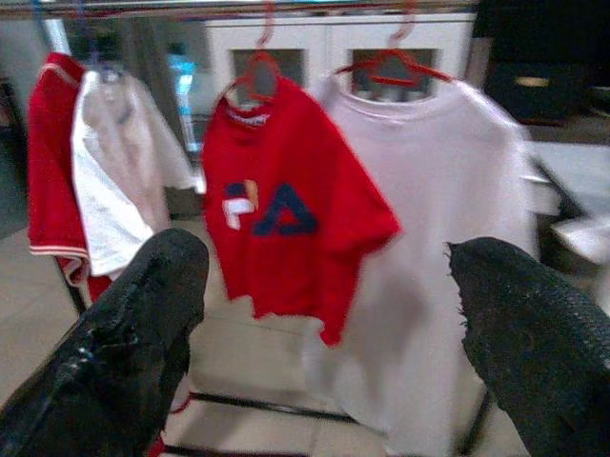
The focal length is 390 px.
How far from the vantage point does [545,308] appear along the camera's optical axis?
7.0 centimetres

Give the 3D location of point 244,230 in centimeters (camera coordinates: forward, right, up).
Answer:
(66.9, -10.5, -1.2)

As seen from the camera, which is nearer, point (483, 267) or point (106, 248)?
point (483, 267)

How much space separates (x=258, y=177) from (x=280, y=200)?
0.183 ft

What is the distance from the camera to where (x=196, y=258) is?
9.0 cm

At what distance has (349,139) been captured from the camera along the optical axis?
22.48 inches

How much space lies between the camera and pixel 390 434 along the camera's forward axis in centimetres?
81.1

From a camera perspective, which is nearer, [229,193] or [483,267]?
[483,267]

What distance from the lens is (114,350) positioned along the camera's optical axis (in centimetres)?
6.4

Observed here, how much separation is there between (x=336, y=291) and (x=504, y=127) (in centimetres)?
30.8

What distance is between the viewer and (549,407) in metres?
0.07

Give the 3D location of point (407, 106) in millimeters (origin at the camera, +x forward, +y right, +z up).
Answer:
(486, 129, 149)

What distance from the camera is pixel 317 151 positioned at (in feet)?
1.59

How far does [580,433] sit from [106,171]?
0.57 metres

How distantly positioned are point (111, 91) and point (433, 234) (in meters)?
0.54

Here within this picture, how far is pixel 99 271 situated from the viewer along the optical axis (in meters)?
0.52

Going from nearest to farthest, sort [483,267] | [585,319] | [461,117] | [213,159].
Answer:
[585,319], [483,267], [461,117], [213,159]
